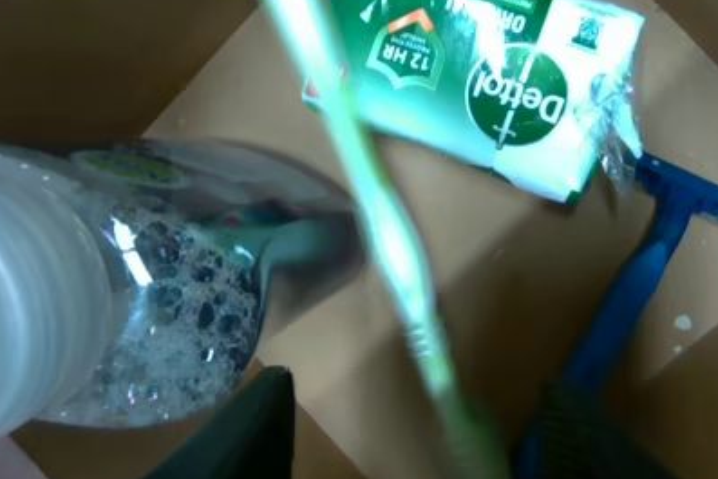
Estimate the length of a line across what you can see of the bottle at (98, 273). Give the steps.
Real size ≈ 5.3 cm
Edge pixels: (96, 148), (101, 426)
Size in pixels = √((101 − 96)² + (426 − 148)²) = 278 px
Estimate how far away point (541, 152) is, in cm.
16.2
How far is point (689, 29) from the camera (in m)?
0.17
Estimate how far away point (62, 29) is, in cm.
13.5
